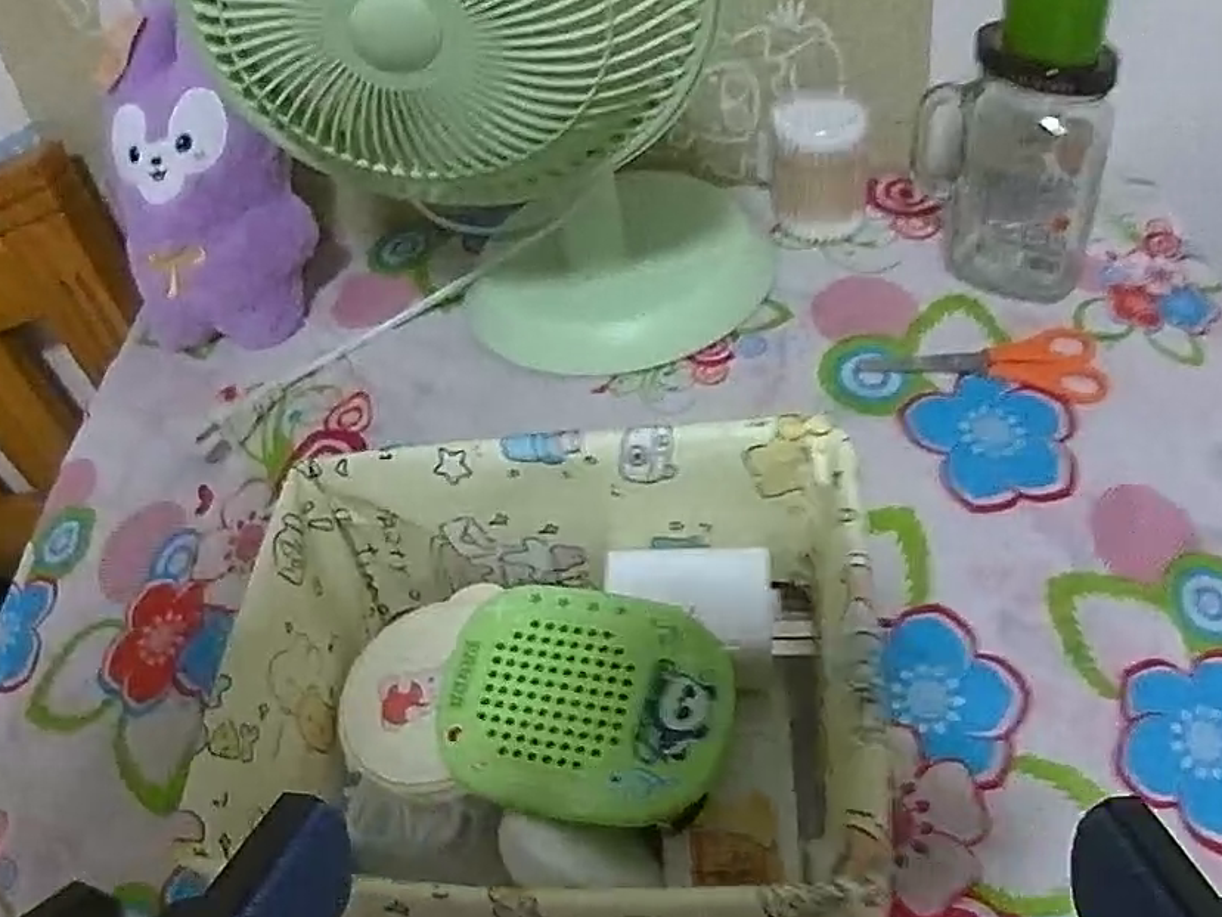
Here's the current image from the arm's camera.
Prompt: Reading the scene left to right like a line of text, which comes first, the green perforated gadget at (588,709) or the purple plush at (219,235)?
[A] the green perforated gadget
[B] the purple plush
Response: B

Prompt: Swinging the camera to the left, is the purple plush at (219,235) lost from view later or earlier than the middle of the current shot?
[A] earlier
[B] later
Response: B

